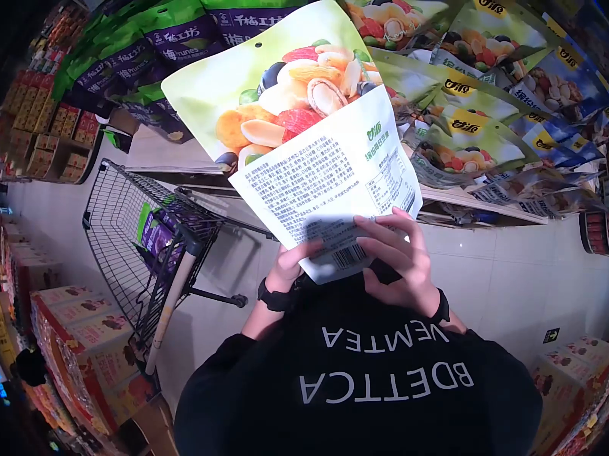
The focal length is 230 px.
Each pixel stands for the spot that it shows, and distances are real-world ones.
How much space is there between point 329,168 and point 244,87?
0.116m

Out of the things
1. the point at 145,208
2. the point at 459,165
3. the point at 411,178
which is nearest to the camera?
the point at 411,178

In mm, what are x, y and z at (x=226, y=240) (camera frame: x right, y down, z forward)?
(-508, 79, 1470)

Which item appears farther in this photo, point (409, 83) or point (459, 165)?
point (459, 165)

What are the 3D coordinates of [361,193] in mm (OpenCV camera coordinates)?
(62, -37, 247)

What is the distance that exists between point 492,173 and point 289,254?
1.539 feet

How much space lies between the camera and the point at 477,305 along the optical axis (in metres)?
1.260

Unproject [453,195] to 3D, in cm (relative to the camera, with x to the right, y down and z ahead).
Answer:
(42.7, -9.3, 56.7)

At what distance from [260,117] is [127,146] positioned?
859 mm

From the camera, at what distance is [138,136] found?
2.256 feet

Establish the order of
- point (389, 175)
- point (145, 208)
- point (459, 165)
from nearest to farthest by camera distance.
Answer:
1. point (389, 175)
2. point (459, 165)
3. point (145, 208)

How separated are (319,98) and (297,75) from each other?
32mm

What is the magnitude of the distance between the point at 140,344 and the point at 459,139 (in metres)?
0.982

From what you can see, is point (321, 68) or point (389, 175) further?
point (389, 175)

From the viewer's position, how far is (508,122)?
30.5cm

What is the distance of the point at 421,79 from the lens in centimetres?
29.5

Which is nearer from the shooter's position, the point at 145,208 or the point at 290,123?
the point at 290,123

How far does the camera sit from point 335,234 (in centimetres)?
27.2

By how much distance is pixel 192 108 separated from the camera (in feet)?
0.592

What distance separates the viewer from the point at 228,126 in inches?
7.60

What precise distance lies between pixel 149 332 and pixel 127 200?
0.792 metres

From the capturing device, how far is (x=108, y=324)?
120.3 cm

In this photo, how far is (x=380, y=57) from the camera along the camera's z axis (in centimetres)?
28.2
